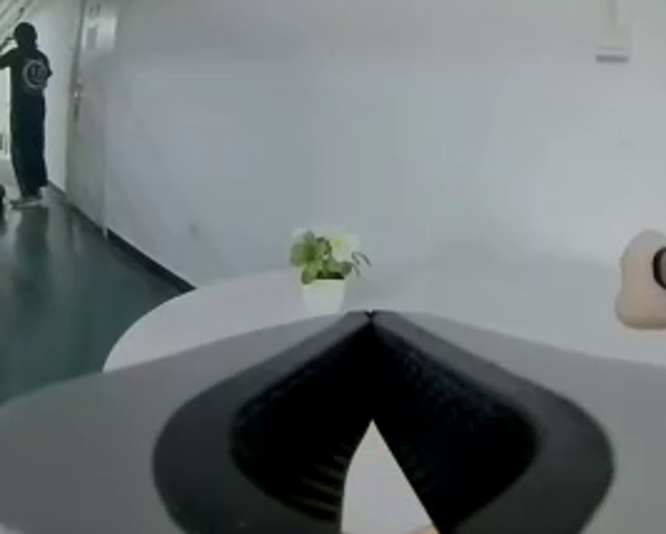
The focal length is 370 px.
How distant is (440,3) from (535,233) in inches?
30.39

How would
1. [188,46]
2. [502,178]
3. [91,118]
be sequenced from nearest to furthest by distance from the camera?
[502,178]
[188,46]
[91,118]

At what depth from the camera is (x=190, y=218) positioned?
6.560ft

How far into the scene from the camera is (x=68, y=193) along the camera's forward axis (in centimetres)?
333.9

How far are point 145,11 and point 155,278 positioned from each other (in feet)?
5.629

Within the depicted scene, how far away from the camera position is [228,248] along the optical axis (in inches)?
72.71

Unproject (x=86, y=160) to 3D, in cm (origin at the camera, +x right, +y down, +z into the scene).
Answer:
(-213.5, -76.1, 290.0)

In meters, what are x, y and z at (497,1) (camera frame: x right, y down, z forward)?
(0.481, -0.744, 0.832)

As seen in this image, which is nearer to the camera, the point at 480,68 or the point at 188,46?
the point at 480,68

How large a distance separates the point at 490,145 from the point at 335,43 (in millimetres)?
685

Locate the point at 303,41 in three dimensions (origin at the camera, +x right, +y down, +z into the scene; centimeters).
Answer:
(-13.6, -85.7, 127.5)

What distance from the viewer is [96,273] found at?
2.285 metres

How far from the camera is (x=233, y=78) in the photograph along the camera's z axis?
155.8 cm

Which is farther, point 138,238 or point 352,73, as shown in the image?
point 138,238

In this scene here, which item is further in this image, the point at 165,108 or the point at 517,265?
the point at 165,108

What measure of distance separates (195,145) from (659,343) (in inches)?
77.14

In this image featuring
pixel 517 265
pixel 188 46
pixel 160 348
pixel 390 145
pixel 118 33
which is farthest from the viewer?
pixel 118 33

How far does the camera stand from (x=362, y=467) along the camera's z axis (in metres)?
0.383

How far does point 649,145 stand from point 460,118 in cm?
54.6

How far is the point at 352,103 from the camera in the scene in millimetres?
1224

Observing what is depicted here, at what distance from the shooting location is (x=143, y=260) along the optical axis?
2.456m

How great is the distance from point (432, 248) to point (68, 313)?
72.06 inches

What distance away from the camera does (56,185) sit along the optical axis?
3.602 meters
